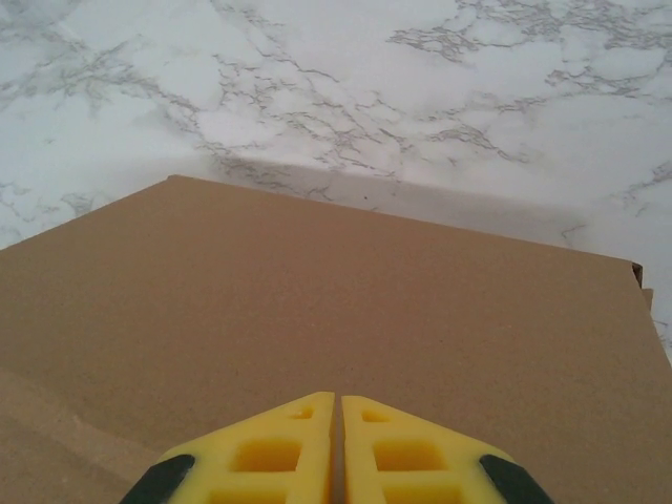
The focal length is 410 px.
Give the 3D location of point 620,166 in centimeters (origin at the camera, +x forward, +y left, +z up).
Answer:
(24.5, -17.1, 5.3)

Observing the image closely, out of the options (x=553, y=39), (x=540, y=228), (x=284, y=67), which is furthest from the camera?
(x=284, y=67)

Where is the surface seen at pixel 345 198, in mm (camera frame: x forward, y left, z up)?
(288, -7, 39)

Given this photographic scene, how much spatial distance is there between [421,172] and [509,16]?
0.13 meters

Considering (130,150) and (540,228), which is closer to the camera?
(540,228)

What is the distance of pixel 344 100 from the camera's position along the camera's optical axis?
309 mm

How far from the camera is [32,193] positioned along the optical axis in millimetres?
377

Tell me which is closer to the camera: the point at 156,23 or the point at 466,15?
the point at 466,15

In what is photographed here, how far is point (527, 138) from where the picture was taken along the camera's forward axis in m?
0.27

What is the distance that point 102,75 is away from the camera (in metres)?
0.39

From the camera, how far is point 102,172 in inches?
14.14

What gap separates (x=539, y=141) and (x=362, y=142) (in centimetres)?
11.6

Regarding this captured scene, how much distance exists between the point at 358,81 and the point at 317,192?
0.303 feet

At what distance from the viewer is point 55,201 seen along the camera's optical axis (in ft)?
1.20

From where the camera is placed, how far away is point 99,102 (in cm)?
38.2

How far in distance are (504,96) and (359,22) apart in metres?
0.13

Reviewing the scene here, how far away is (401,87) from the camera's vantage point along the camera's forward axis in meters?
0.30
